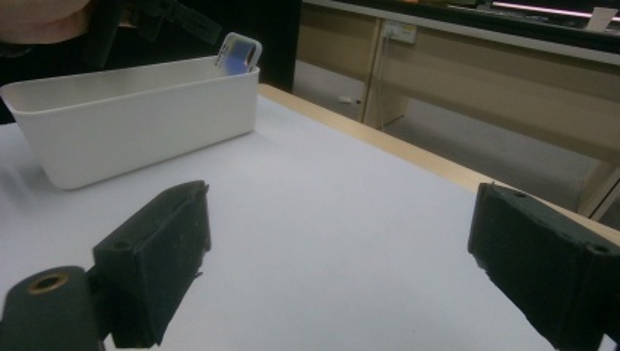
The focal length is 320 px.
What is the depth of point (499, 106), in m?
1.531
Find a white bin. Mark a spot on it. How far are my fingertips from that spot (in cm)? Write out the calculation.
Where the fingertips would meet: pixel (334, 194), depth: about 11.2 cm
White bin: pixel (110, 120), depth: about 33.0 cm
Forward = object depth - fingertip depth = 33.0 - 11.2 = 21.8 cm
Right of the fingertips: about -21.7 cm
Down from the fingertips: about -6.4 cm
Distance = sqrt(forward^2 + right^2 + down^2) = sqrt(21.8^2 + (-21.7)^2 + (-6.4)^2) = 31.4 cm
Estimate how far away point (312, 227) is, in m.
0.327
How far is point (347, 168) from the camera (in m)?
0.426
